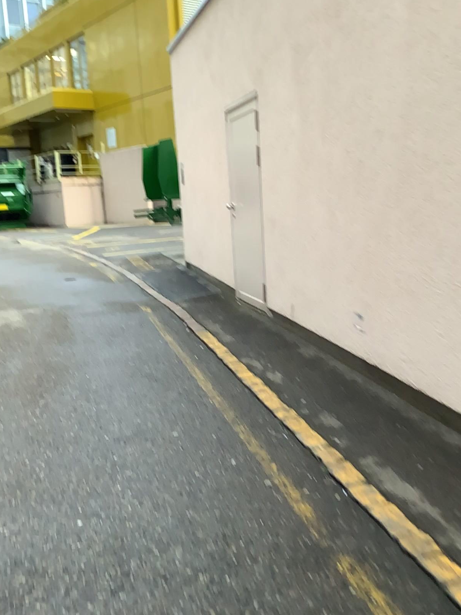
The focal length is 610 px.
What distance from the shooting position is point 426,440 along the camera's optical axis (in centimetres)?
317

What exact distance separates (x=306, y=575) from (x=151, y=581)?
554 millimetres

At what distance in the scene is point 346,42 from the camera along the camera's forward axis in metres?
3.83

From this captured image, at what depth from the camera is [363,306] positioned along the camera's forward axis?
4.04 meters

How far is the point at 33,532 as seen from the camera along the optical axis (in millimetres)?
2523

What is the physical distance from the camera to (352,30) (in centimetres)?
375

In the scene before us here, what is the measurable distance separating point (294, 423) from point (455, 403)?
2.94ft

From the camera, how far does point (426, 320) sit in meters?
3.32

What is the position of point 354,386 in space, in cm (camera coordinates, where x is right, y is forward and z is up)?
(83, 409, -53)

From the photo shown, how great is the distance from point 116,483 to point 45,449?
0.61 m

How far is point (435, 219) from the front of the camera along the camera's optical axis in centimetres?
315

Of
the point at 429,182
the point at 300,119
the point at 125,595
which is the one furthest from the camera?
the point at 300,119

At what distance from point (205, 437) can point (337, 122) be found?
2251 millimetres

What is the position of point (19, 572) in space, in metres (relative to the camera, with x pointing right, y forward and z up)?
(-0.77, 2.26, -0.97)

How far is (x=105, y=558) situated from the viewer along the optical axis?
234 cm

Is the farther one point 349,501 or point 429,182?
point 429,182

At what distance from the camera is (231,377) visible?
4.44 m

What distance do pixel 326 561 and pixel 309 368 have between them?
2.31m

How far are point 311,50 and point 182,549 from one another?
347 centimetres

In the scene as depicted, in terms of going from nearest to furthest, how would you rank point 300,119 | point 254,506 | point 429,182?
1. point 254,506
2. point 429,182
3. point 300,119

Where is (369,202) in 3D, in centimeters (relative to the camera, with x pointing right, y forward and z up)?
(87, 380, 66)

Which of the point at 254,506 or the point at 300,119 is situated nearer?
the point at 254,506
